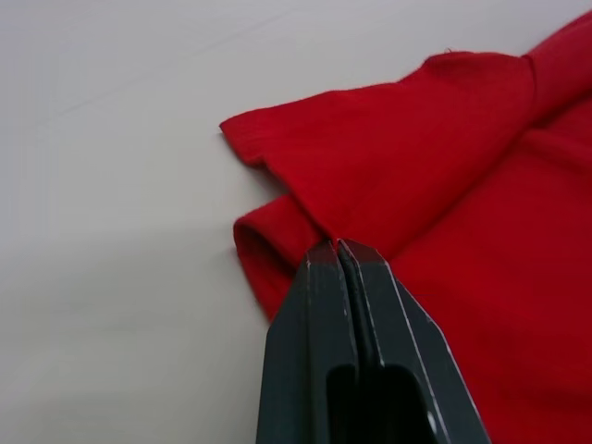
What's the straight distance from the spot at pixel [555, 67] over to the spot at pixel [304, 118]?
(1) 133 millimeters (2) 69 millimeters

(1)

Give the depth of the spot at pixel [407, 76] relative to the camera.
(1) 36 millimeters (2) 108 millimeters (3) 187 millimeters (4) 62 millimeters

(3)

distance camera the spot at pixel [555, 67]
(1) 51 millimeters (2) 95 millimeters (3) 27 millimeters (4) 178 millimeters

(4)

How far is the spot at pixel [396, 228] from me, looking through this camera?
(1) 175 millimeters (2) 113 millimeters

(2)

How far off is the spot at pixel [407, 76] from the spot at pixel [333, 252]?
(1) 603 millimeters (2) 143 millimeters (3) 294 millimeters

(2)

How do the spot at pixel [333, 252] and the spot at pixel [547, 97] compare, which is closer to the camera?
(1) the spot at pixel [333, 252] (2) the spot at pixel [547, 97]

(1)

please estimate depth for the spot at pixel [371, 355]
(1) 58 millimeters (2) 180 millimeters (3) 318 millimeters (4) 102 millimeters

(1)

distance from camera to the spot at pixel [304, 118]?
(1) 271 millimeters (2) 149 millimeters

(2)

